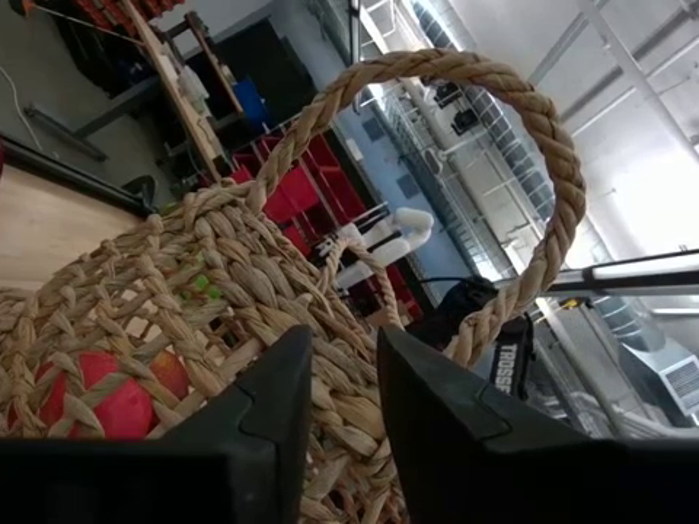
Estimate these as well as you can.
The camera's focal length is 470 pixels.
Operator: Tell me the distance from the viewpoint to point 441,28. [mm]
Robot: Approximately 3663 mm.
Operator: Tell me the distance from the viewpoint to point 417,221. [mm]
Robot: Approximately 2265 mm.
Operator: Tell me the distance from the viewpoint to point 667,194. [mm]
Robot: Approximately 2703 mm.
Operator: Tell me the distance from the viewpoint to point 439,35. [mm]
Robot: Approximately 3728 mm.
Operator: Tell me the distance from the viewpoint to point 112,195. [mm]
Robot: Approximately 626 mm.
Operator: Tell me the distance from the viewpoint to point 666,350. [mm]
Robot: Approximately 3379 mm.
